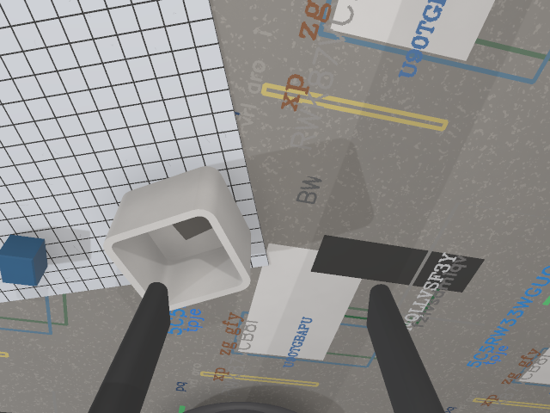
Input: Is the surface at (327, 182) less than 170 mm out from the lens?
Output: no
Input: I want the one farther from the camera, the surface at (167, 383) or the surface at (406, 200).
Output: the surface at (167, 383)
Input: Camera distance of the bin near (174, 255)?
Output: 432 mm
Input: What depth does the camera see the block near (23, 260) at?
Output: 394 mm
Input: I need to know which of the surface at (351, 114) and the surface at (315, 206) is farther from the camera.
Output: the surface at (315, 206)
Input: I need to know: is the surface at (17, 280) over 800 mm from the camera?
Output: no
